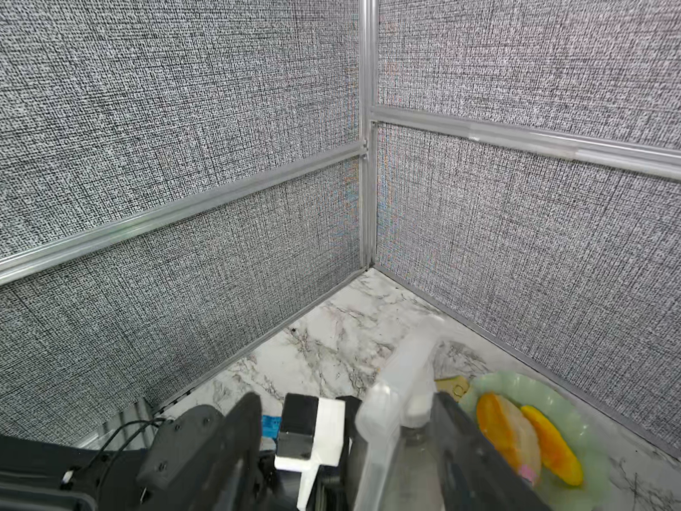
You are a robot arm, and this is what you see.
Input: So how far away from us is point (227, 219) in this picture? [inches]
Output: Approximately 25.8 in.
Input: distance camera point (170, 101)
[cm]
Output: Approximately 50.7 cm.
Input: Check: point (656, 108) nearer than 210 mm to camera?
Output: No.
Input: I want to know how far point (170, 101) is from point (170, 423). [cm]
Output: Approximately 48.8 cm.
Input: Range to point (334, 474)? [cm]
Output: Approximately 23.8 cm.
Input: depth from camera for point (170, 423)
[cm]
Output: Approximately 25.4 cm.
